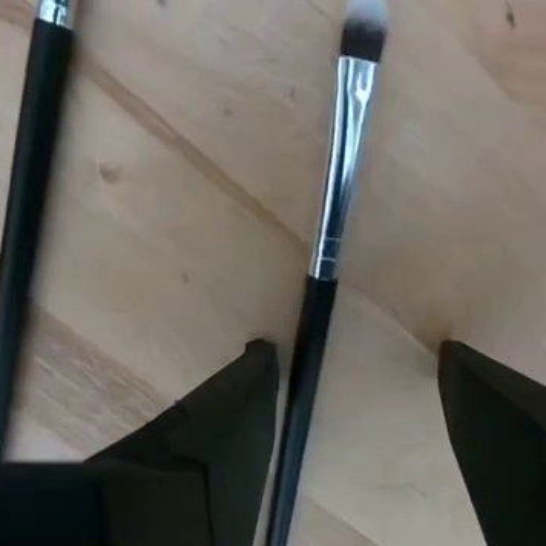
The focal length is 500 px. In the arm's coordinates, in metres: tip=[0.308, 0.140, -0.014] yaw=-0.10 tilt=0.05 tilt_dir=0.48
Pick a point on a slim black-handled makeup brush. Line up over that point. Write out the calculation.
Slim black-handled makeup brush: at (309, 350)
Where the gripper would land: (353, 360)
Gap right in the picture ~ -0.010 m
Gap up in the picture ~ 0.007 m
Picture right, in the arm's axes = (cos(yaw), sin(yaw)) = (cos(-0.10), sin(-0.10)) = (0.995, -0.100)
Picture up, in the arm's axes = (-sin(yaw), cos(yaw)) = (0.100, 0.995)
Move = gap right * picture right + gap up * picture up = -0.010 * (0.995, -0.100) + 0.007 * (0.100, 0.995) = (-0.009, 0.008) m
New position = tip + move = (0.308, 0.140) + (-0.009, 0.008) = (0.299, 0.148) m
Length of the move = sqrt((-0.009)**2 + 0.008**2) = 0.012 m
Lined up before moving (within 0.02 m)? 0.012 < 0.02, so yes
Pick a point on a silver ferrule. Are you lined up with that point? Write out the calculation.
Silver ferrule: at (356, 69)
Where the gripper would land: (353, 360)
Gap right in the picture ~ -0.002 m
Gap up in the picture ~ 0.058 m
Picture right, in the arm's axes = (cos(yaw), sin(yaw)) = (cos(-0.10), sin(-0.10)) = (0.995, -0.100)
Picture up, in the arm's axes = (-sin(yaw), cos(yaw)) = (0.100, 0.995)
Move = gap right * picture right + gap up * picture up = -0.002 * (0.995, -0.100) + 0.058 * (0.100, 0.995) = (0.004, 0.058) m
New position = tip + move = (0.308, 0.140) + (0.004, 0.058) = (0.312, 0.198) m
Length of the move = sqrt(0.004**2 + 0.058**2) = 0.058 m
Lined up (within 0.02 m)? 0.058 >= 0.02, so no
